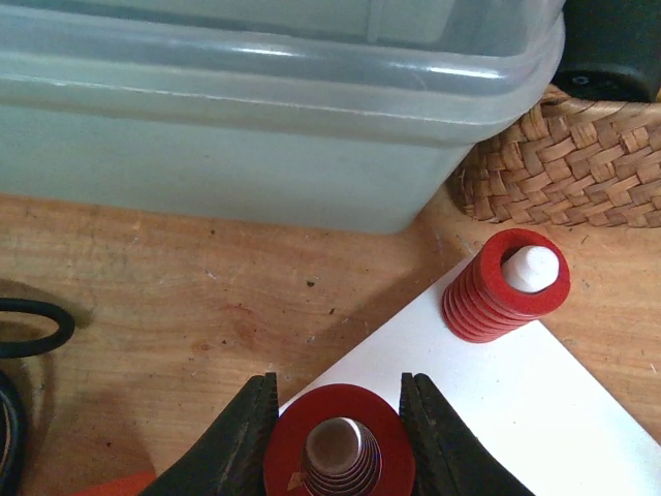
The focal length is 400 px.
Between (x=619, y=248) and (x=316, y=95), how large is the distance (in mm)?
191

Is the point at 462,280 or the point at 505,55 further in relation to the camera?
the point at 462,280

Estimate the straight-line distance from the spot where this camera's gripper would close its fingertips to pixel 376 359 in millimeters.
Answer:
73

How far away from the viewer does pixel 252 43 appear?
0.089m

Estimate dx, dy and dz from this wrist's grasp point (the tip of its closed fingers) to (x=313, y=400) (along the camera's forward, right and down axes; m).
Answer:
(-0.012, -0.006, -0.003)

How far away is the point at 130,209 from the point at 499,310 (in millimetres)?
179

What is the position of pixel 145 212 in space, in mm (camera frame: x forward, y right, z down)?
(204, -98, -21)

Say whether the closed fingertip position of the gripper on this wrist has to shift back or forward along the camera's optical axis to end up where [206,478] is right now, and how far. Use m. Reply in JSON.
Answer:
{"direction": "back", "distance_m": 0.042}

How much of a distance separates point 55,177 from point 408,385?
0.546 ft

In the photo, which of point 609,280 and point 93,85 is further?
point 609,280

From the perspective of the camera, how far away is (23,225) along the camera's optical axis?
0.651 feet

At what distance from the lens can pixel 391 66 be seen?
0.299 ft

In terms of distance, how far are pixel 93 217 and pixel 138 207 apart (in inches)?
1.19

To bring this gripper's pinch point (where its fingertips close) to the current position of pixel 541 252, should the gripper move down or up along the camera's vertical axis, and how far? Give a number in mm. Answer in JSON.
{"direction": "up", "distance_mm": 34}

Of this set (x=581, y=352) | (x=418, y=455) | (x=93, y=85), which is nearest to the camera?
(x=418, y=455)

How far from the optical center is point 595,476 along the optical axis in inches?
5.98

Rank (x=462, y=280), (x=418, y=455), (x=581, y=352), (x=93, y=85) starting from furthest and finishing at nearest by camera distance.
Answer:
(x=581, y=352) > (x=462, y=280) > (x=93, y=85) > (x=418, y=455)

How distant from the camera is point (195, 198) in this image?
0.173 meters

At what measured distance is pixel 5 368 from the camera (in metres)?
0.173

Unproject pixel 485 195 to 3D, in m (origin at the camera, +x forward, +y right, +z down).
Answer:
(0.188, 0.069, -0.027)

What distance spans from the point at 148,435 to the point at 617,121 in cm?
21.3

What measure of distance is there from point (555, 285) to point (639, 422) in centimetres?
10.2

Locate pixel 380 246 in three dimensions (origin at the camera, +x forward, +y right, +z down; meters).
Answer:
(0.201, 0.021, -0.003)

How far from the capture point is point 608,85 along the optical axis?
12.9 centimetres

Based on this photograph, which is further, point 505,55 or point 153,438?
point 153,438

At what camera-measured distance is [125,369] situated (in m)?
0.175

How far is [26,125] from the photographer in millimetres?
126
